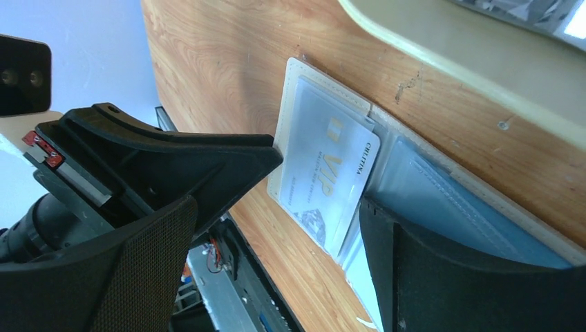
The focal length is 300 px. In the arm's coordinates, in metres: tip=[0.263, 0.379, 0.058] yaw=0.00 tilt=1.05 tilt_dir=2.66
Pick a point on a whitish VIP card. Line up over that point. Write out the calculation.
Whitish VIP card: at (332, 146)
Going straight down, the gripper lands at: (328, 185)
Offset right in the image ~ 0.002 m
Offset up in the image ~ 0.023 m
Image right, in the arm's axes = (cos(yaw), sin(yaw)) = (cos(0.00), sin(0.00)) = (1.000, 0.000)
Image up, in the arm's axes = (-sin(yaw), cos(yaw)) = (0.000, 1.000)
Move = offset right * image right + offset up * image up = 0.002 * (1.000, 0.000) + 0.023 * (0.000, 1.000) = (0.002, 0.023) m
New position = tip + move = (0.263, 0.379) + (0.002, 0.023) = (0.265, 0.402) m
Distance to move = sqrt(0.002**2 + 0.023**2) = 0.023 m
Lined up before moving (within 0.02 m)? 0.023 >= 0.02, so no
